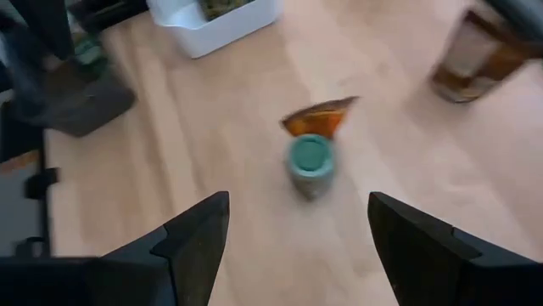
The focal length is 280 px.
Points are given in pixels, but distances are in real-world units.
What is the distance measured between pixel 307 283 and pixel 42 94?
0.536 meters

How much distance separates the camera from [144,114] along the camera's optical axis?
1.443ft

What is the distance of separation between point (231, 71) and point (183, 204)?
219 millimetres

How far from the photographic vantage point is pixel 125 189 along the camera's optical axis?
398 millimetres

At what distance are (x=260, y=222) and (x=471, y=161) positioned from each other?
0.899 ft

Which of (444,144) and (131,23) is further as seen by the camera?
(131,23)

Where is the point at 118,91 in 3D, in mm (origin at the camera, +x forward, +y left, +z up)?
(414, 234, 94)

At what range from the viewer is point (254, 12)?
427mm

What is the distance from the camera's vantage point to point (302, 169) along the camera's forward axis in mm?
260

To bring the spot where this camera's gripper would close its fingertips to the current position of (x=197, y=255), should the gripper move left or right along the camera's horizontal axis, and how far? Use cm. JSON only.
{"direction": "left", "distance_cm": 3.0}

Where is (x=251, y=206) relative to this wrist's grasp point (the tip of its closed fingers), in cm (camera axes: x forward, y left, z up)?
(25.2, 3.8, -5.0)

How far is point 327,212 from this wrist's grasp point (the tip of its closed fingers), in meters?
0.249

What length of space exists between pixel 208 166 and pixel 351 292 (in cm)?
24.3

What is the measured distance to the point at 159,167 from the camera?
1.320 feet

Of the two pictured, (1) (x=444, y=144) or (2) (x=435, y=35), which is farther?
(2) (x=435, y=35)

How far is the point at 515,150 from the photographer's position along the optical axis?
336 millimetres

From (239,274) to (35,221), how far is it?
12.70 inches

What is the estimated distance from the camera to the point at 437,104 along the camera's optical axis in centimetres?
37.1

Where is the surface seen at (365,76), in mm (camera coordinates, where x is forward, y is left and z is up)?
(404, -136, 114)

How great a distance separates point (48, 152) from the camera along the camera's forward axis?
17.46 inches

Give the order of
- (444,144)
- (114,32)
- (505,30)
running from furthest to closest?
(114,32)
(444,144)
(505,30)

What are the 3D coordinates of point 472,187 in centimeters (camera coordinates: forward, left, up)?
(32.9, -24.1, -4.1)

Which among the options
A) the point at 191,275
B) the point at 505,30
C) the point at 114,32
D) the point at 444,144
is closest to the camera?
the point at 191,275

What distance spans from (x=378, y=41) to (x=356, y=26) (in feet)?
0.146

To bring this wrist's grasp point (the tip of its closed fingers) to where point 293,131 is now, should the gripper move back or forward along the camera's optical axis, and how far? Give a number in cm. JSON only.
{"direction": "forward", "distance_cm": 21.6}

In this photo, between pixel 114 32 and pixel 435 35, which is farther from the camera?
pixel 114 32

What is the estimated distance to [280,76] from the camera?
0.426 metres
